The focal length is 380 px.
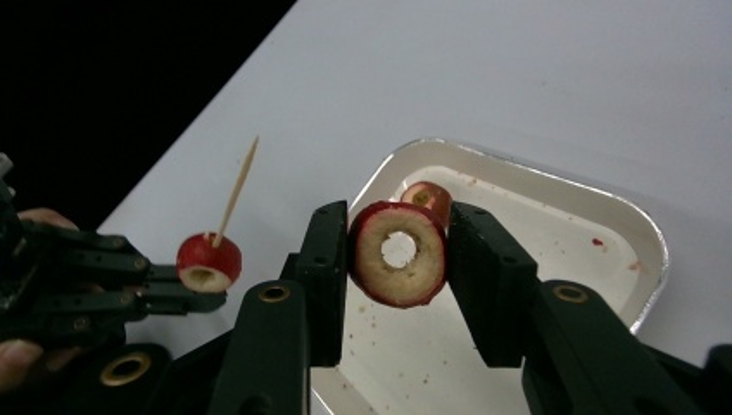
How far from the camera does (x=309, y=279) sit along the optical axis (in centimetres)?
7.2

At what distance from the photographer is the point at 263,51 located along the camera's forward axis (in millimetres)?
465

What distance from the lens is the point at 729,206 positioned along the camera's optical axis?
0.149 m

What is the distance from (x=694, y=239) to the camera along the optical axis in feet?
0.491

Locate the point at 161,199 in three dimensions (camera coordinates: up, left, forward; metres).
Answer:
(0.010, 0.223, 0.410)

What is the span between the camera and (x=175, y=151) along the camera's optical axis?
17.89 inches

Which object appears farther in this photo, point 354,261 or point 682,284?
point 682,284

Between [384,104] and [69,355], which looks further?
[384,104]

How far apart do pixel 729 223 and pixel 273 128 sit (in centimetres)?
32.7

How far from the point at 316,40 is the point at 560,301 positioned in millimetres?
403

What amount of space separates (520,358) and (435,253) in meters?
0.027

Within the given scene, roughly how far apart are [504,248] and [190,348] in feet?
0.872

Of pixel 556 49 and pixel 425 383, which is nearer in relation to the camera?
pixel 425 383

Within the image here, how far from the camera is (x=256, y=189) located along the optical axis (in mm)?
327

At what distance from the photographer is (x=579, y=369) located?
0.052 metres

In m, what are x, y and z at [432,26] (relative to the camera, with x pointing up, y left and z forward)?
(0.151, -0.057, 0.311)

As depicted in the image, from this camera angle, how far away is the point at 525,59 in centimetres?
24.0
